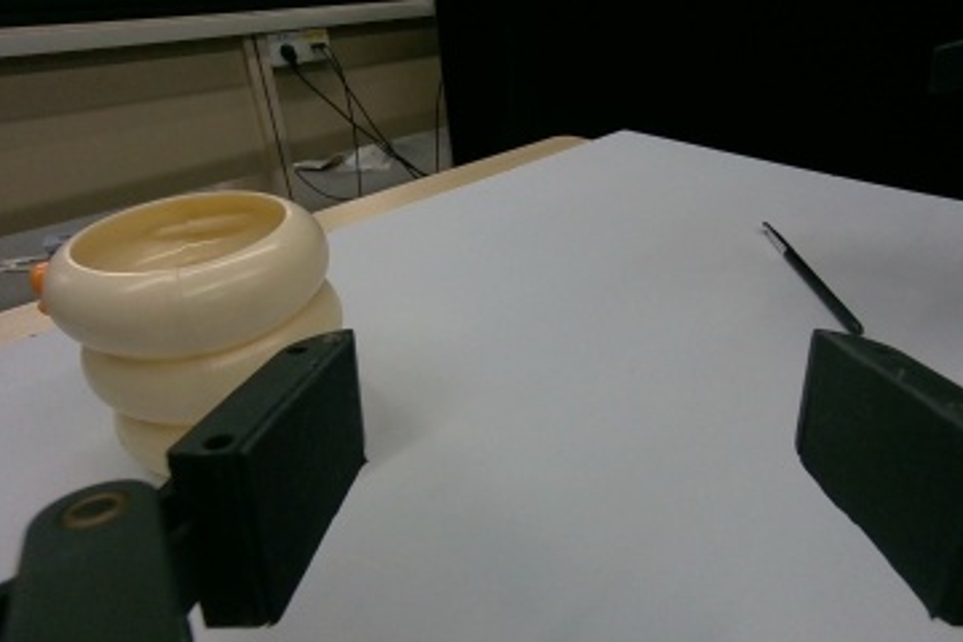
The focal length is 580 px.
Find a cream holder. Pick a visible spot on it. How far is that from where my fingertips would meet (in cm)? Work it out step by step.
Where the fingertips would meet: at (584, 359), depth ≈ 11.4 cm
Cream holder: at (185, 287), depth ≈ 20.2 cm
Forward = object depth - fingertip depth = 20.2 - 11.4 = 8.8 cm
Right of the fingertips ≈ -13.2 cm
Down from the fingertips ≈ -1.9 cm
Straight-line distance = sqrt(forward^2 + right^2 + down^2) = sqrt(8.8^2 + (-13.2)^2 + (-1.9)^2) = 16.0 cm
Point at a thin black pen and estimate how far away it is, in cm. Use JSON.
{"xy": [843, 314], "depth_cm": 34.5}
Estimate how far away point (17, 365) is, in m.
0.327
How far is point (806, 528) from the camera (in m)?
0.227
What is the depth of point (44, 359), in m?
0.330
